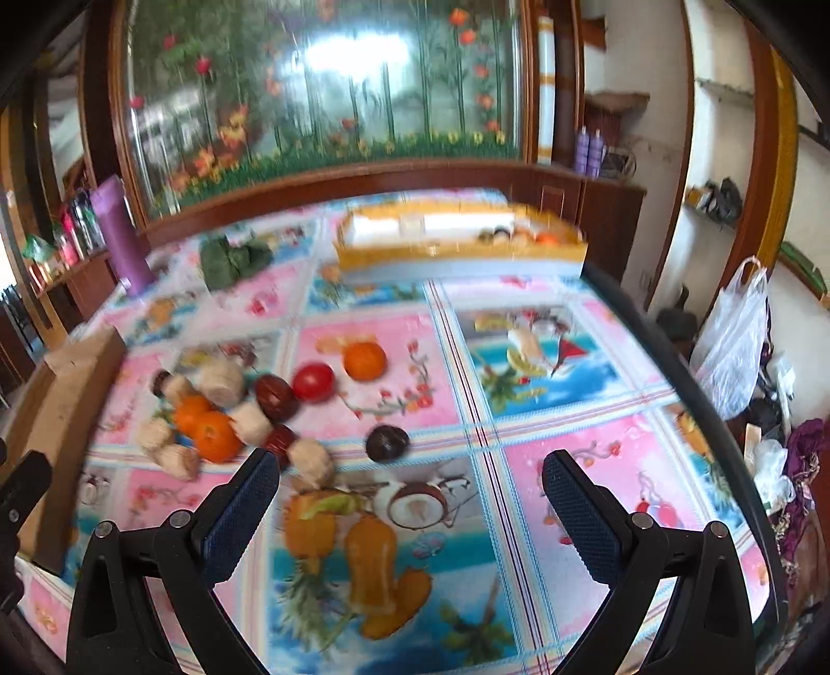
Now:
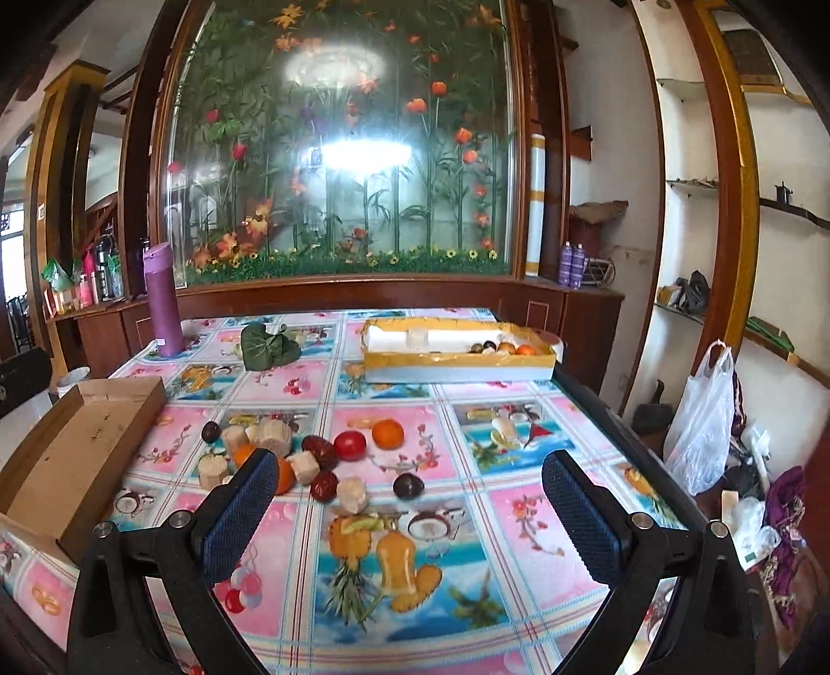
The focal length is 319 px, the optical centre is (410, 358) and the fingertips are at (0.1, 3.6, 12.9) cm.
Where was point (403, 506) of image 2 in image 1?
[382, 474]
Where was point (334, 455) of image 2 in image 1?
[292, 398]
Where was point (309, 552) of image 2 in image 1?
[261, 546]
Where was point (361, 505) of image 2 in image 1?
[321, 479]
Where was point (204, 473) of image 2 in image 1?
[143, 443]
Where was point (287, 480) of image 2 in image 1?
[230, 443]
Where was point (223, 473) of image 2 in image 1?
[166, 442]
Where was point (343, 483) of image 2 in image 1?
[294, 447]
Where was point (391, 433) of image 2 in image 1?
[368, 361]
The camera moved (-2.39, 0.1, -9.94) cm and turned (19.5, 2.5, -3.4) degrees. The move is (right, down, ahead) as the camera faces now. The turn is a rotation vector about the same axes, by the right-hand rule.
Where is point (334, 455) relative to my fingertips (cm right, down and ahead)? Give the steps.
In image 1: (292, 398)
Lens distortion: small
Corrected for the turn = (292, 398) rotated by (-19.5, -2.5, 3.4) degrees = (256, 511)
Parallax in x = 256 - 334 = -78 px
Pixels from centre = 256 - 410 = -154 px
Depth = (focal length · move right - pixels from centre · move ahead) / parallax = (319 · (-2.39) - (-154) · (-9.94)) / (-78) = (-762.41 - 1530.76) / (-78) = -2293.17 / (-78) = 29.4 cm
Right of the camera ≈ -7.4 cm
Down from the camera ≈ 9.4 cm
Offset = (right, down, depth) - fingertips = (-7.4, 9.4, 29.4) - (0.1, 3.6, 12.9) = (-7.5, 5.8, 16.5) cm
Would closing now pinch that exact spot? no
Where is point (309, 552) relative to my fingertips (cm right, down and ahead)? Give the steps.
In image 1: (261, 546)
Lens distortion: large, but it has little effect on this depth
Corrected for the turn = (261, 546) rotated by (-19.5, -2.5, 3.4) degrees = (170, 733)
Parallax in y = 733 - 552 = 181 px
Pixels from centre = 733 - 358 = 375 px
Depth = (focal length · move down - pixels from centre · move ahead) / parallax = (319 · 0.1 - 375 · (-9.94)) / 181 = (31.9 - (-3727.5)) / 181 = 3759.4 / 181 = 20.8 cm
Right of the camera ≈ -7.9 cm
Down from the camera ≈ 15.2 cm
Offset = (right, down, depth) - fingertips = (-7.9, 15.2, 20.8) - (0.1, 3.6, 12.9) = (-8.0, 11.6, 7.9) cm
Would closing now pinch that exact spot? no
